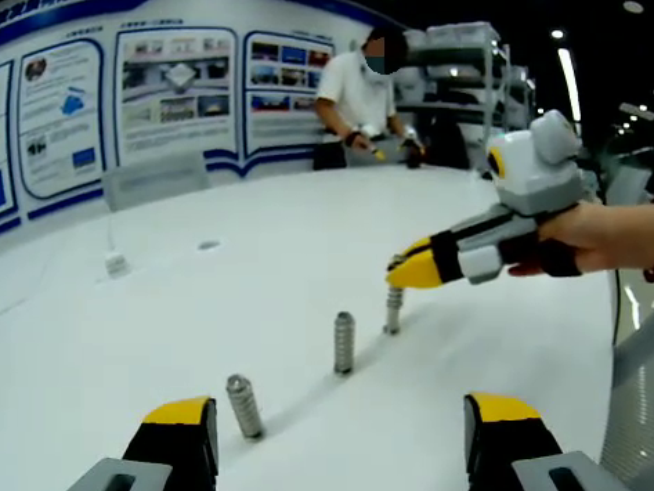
The estimated depth of pixel (494, 361) from the camera is 0.23 m.
By my estimate, pixel (238, 40) is 1.85 m from the camera.
Between pixel (364, 116) and pixel (354, 173), the distance is 0.46 m.
The offset in depth of pixel (320, 61) relative to pixel (470, 299) is 2.08 m.
Of pixel (364, 116) and pixel (354, 173), the lower depth value goes to pixel (354, 173).
